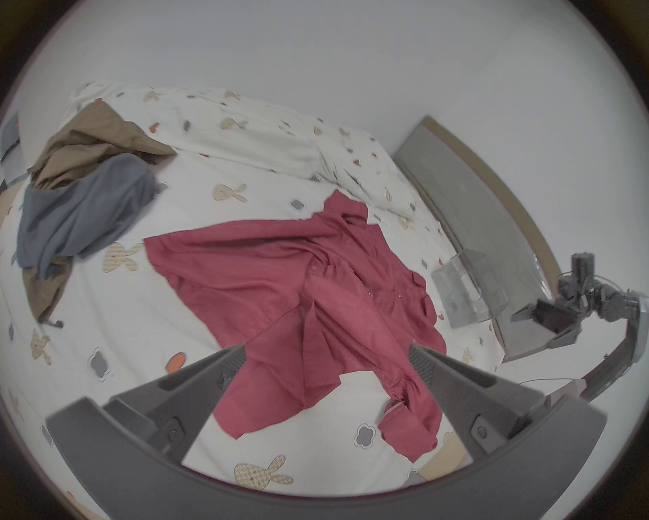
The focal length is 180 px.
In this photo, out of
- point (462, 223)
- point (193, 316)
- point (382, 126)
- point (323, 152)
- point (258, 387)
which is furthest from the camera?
point (382, 126)

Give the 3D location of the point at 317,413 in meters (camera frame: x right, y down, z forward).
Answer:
(-0.010, 0.237, 0.219)

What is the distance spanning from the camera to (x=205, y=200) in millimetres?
327

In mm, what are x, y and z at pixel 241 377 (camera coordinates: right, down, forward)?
(-110, 156, 194)

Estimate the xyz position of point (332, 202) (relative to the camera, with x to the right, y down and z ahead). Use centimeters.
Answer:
(2.0, -14.2, 41.9)

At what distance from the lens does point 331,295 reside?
29.5cm

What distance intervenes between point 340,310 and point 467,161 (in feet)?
3.579

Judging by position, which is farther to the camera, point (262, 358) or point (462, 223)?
point (462, 223)

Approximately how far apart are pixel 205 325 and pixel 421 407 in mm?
393

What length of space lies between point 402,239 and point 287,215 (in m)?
0.402

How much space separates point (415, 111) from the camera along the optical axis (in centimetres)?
86.1

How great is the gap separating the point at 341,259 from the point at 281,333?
0.182 metres

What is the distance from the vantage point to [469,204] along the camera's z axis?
73.8cm

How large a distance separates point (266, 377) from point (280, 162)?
1.733 ft

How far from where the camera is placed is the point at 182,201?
0.300 meters

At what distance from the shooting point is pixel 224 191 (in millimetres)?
362

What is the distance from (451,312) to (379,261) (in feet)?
1.054

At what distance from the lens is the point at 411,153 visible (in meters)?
1.036

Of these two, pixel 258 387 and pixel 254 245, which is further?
pixel 254 245

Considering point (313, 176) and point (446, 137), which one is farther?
point (446, 137)

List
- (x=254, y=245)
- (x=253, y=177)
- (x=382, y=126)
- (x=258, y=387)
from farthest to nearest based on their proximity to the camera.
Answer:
(x=382, y=126) > (x=253, y=177) > (x=254, y=245) > (x=258, y=387)

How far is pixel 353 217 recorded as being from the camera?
1.447 feet

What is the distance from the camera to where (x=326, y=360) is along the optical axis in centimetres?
25.0
